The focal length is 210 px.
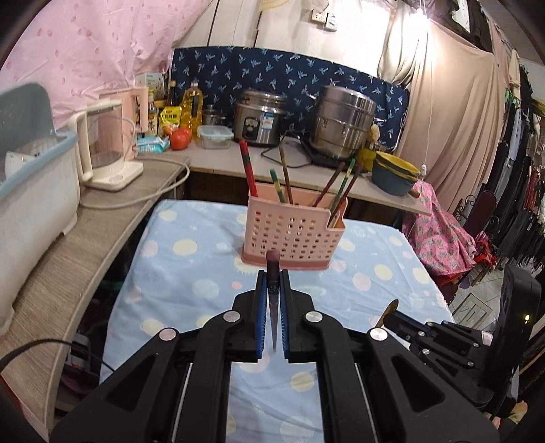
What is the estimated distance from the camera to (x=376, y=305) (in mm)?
360

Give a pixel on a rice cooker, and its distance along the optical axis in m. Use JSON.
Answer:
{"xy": [258, 115], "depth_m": 0.832}

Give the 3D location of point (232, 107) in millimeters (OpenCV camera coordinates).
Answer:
(-233, -662, 1082)

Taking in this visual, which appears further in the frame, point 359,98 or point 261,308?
point 359,98

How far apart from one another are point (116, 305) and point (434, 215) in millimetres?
1355

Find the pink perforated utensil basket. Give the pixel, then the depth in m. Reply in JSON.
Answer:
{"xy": [290, 234], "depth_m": 0.365}

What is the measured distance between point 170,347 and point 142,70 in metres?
1.19

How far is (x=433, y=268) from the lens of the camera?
2.706 ft

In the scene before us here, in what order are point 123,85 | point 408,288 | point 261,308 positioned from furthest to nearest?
point 123,85
point 408,288
point 261,308

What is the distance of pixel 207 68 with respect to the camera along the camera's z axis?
0.91 metres

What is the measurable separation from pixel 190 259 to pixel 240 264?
0.322 feet

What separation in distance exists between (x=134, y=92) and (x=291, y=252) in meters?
0.64

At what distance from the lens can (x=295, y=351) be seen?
6.5 centimetres

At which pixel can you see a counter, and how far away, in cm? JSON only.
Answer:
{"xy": [221, 159], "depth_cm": 73.4}

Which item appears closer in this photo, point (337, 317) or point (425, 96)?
point (337, 317)

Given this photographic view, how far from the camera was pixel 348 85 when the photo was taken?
3.169 ft

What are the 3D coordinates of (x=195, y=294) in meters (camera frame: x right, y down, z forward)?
(-0.130, 0.124, 0.321)

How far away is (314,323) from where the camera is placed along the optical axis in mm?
75

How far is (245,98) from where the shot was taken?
0.82 meters

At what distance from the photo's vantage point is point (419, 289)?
40.4 cm
